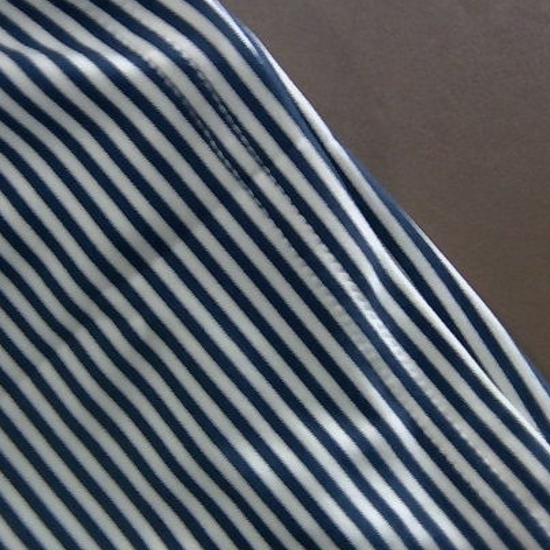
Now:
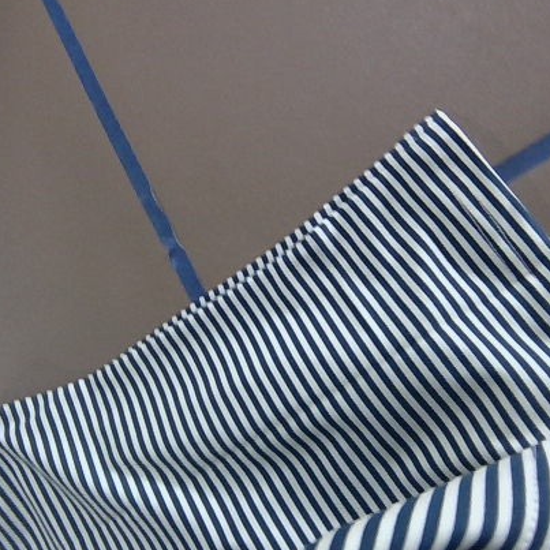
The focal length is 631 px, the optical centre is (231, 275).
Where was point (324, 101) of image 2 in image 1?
out of view
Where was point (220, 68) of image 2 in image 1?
out of view
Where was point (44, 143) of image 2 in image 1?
out of view
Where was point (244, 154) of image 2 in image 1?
out of view
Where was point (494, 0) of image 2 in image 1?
out of view
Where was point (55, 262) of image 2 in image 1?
out of view
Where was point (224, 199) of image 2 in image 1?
out of view
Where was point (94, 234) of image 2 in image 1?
out of view
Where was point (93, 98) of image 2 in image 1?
out of view
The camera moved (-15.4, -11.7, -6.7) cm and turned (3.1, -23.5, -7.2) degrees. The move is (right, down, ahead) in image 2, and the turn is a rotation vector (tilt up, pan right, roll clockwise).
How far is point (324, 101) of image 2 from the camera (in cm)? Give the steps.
Match in image 1: out of view, so can't triangulate
Estimated depth ≈ 31.9 cm
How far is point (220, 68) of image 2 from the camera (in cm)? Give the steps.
Match in image 1: out of view, so can't triangulate
Estimated depth ≈ 34.5 cm
